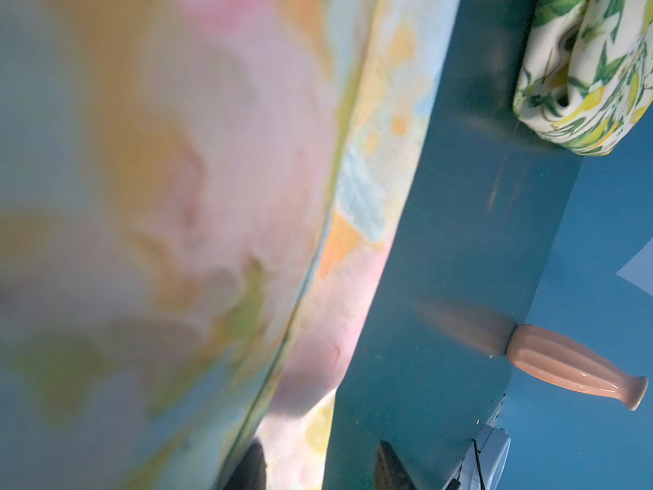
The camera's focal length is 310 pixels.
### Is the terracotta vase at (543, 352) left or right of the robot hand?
Right

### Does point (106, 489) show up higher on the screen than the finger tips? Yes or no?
No

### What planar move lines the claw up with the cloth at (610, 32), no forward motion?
4.8 inches right / 4.5 inches up

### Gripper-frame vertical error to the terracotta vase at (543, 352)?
6.4 inches down

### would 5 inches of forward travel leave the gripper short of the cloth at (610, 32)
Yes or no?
No

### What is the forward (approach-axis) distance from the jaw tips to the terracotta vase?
9.2 inches

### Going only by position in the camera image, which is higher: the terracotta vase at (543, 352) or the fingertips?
The terracotta vase at (543, 352)

